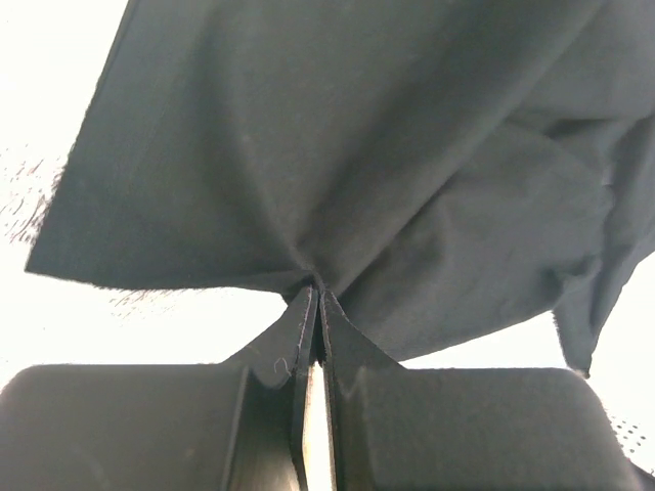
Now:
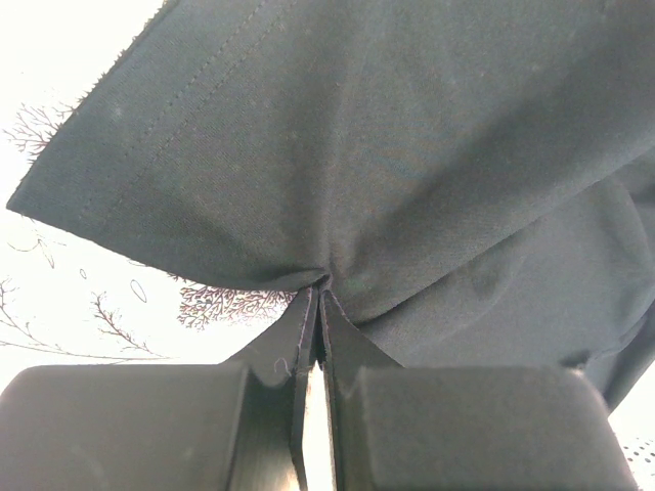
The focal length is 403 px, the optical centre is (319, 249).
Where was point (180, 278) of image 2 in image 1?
[107, 288]
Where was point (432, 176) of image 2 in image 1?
[327, 181]
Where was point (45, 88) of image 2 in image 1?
out of view
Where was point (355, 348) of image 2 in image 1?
on the gripper
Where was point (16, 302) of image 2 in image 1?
out of view
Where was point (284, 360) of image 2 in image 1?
on the gripper
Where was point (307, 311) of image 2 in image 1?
on the gripper
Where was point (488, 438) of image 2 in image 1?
on the gripper
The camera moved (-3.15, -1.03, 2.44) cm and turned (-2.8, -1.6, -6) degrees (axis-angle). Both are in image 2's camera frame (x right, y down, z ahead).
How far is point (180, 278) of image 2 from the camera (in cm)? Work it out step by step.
In image 1: (107, 288)
Lens distortion: small
Without the rotation = (107, 288) rotated by (2.8, 1.6, 6) degrees = (120, 246)
Disparity in x = 120 - 180 = -60 px
Pixels from centre = 120 - 319 = -199 px
Depth = (focal length × move right - pixels from centre × move ahead) / disparity = (403 × (-3.15) - (-199) × 2.44) / (-60) = (-1269.45 - (-485.56)) / (-60) = -783.89 / (-60) = 13.1 cm
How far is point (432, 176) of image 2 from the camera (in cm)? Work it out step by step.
In image 1: (327, 181)
Lens distortion: small
Without the rotation = (327, 181) rotated by (2.8, 1.6, 6) degrees = (347, 162)
Disparity in x = 347 - 432 = -85 px
Pixels from centre = 347 - 319 = 28 px
Depth = (focal length × move right - pixels from centre × move ahead) / disparity = (403 × (-3.15) - 28 × 2.44) / (-85) = (-1269.45 - 68.32) / (-85) = -1337.77 / (-85) = 15.7 cm
